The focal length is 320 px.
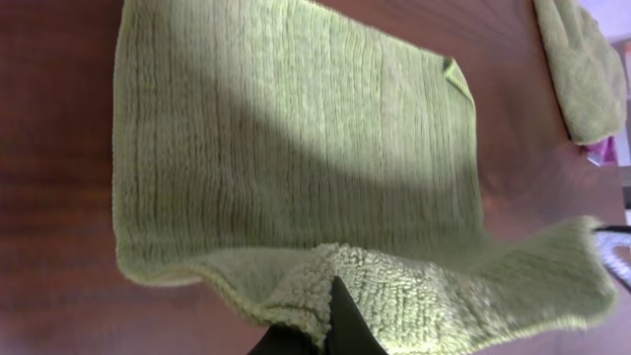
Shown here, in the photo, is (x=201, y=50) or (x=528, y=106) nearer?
(x=201, y=50)

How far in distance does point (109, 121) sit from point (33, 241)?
2.25 inches

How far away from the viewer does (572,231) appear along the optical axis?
0.766 feet

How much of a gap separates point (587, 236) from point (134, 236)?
287 mm

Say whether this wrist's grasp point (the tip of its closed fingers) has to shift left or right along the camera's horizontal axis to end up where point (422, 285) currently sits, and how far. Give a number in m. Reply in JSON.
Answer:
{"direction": "right", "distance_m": 0.055}

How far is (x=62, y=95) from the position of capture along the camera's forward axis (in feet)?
0.446

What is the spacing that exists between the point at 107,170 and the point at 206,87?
0.065 metres

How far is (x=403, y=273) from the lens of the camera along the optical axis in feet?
0.518

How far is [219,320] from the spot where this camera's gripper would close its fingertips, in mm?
95

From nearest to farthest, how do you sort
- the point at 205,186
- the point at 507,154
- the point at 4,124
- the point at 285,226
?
the point at 4,124, the point at 205,186, the point at 285,226, the point at 507,154

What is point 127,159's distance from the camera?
0.148 meters

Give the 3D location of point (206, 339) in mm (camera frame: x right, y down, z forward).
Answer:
(-56, 82, 160)

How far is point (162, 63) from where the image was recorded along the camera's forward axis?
16.1 cm

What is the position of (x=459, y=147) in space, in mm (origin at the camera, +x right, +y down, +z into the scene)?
(139, -30, 311)

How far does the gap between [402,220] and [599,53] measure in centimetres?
51.9

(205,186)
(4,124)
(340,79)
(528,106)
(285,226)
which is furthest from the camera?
(528,106)

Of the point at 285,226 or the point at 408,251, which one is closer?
the point at 285,226

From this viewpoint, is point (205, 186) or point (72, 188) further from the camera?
point (205, 186)

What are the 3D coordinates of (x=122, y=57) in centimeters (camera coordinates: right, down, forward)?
(-9.3, -5.7, 15.1)

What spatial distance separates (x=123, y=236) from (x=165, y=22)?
0.109m

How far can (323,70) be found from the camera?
0.728 ft

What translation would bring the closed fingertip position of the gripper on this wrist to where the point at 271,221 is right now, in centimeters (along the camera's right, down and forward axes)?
(-2.6, -0.8, 9.1)

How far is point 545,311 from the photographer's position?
0.192 meters

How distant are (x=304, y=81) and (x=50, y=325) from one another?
7.03 inches

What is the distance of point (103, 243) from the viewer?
13.9cm

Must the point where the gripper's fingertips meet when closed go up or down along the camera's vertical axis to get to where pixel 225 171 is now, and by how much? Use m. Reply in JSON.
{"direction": "up", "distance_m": 0.037}

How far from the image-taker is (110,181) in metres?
0.143
